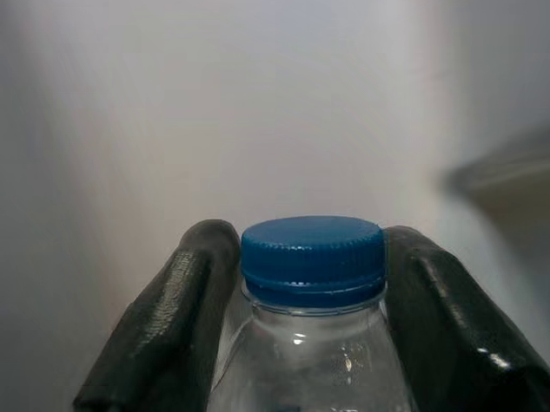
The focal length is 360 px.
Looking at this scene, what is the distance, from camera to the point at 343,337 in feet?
0.246

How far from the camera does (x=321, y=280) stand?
0.228 feet

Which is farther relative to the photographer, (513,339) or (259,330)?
(259,330)

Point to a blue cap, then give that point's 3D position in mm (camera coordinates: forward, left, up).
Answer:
(312, 258), at (69, -7, -10)

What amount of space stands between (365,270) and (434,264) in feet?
0.046

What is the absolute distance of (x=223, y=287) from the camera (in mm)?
76

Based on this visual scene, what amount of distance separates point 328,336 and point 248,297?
0.019 m

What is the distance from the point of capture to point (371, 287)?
0.239 feet

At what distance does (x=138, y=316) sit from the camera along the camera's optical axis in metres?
0.061

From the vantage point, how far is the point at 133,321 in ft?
0.199

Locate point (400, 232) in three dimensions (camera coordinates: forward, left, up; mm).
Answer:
(96, -34, -7)

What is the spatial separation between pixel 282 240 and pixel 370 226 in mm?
22

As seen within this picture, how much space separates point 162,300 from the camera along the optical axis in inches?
2.51

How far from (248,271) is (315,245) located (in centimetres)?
1.7

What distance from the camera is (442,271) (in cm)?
6.9

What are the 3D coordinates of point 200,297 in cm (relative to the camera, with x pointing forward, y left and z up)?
(6.7, 1.4, -1.7)
